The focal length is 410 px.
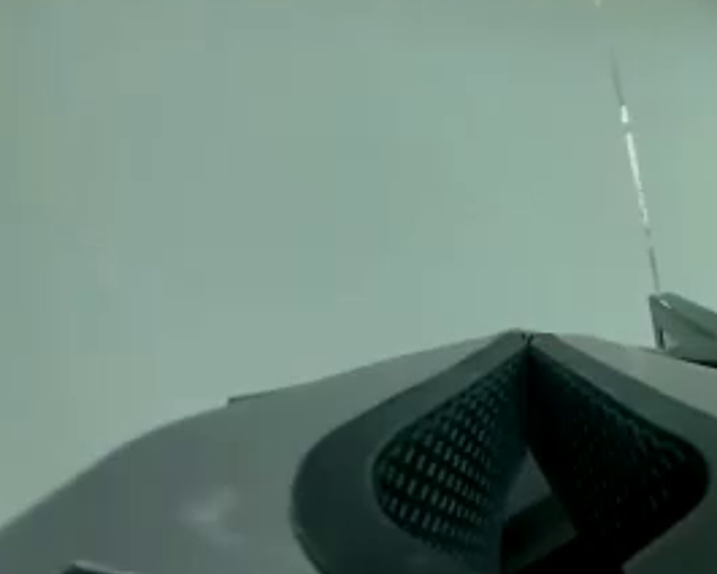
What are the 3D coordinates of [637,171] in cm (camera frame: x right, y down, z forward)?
(84.5, -31.3, 103.0)

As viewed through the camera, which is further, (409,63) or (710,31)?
(710,31)

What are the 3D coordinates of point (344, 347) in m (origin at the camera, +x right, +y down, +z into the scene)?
(-0.027, 0.117, 0.852)

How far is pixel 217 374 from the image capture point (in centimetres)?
79.8

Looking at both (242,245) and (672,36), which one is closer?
(242,245)

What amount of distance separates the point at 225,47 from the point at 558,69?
0.861m

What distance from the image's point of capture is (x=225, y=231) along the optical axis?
78.0 cm

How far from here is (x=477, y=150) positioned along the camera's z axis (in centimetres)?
88.8

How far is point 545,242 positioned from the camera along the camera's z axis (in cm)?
95.5

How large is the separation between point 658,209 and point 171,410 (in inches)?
53.86

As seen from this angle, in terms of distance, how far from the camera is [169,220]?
75.5 cm

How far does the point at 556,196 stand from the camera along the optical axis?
0.955m

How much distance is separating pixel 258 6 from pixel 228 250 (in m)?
0.485

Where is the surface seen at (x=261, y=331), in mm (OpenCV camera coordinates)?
(-176, 83, 812)

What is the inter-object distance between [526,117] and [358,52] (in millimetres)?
458

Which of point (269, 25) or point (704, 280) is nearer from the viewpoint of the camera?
point (269, 25)

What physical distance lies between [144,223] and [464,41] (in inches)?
31.20

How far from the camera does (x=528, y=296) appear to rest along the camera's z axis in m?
0.952

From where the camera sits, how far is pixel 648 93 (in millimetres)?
1031

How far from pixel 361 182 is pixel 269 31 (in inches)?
14.39

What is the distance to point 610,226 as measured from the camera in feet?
3.310
